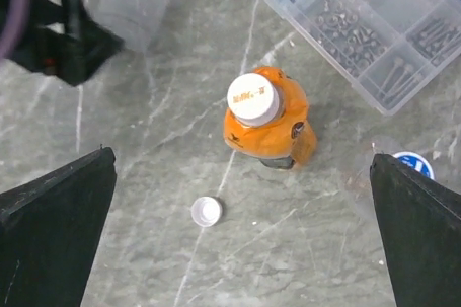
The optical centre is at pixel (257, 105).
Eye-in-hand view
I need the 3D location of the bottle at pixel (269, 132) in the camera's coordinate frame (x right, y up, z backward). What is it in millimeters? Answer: (8, -18, -290)
